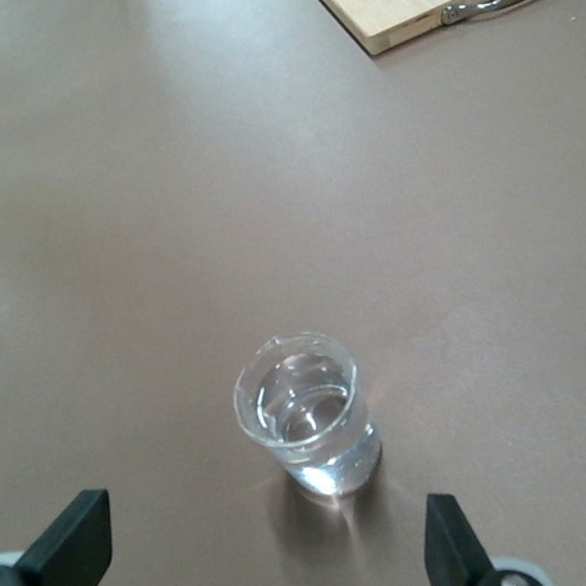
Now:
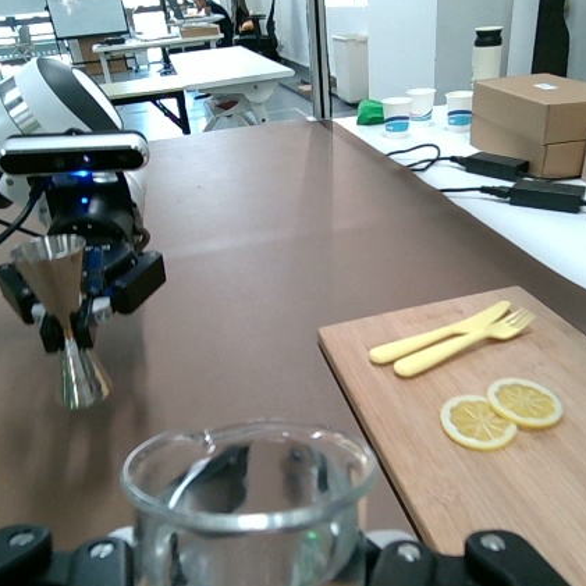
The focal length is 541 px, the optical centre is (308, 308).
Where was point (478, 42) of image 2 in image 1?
out of view
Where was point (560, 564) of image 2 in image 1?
out of view
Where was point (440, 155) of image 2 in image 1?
out of view
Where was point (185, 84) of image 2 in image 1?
out of view
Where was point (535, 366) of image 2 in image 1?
out of view
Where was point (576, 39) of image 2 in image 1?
out of view
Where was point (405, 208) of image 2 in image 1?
out of view
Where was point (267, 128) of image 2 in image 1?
out of view
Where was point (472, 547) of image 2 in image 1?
on the gripper
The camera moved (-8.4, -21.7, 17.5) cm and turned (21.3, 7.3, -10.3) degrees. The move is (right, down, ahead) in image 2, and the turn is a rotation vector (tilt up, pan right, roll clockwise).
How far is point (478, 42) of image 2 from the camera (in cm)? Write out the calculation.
Same point in image 1: out of view, so can't triangulate
Depth ≈ 132.4 cm
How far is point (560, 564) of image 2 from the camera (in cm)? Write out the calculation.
Same point in image 1: out of view, so can't triangulate
Depth ≈ 32.2 cm
